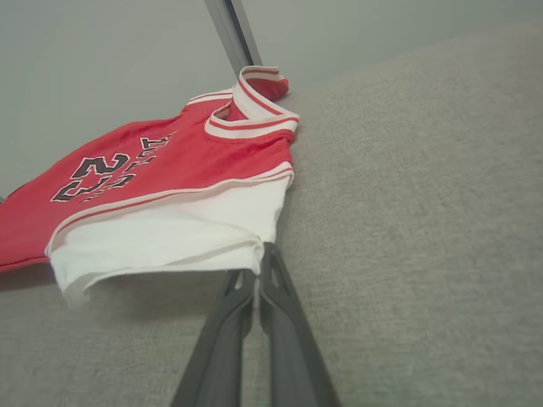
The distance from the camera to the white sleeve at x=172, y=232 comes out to 5.7 inches.
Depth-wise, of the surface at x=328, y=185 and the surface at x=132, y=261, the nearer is the surface at x=132, y=261.
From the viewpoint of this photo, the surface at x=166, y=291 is 6.1 inches away.
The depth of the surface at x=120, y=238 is 5.8 inches.
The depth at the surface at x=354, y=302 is 4.6 inches.
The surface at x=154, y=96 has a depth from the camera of 27.2 inches.
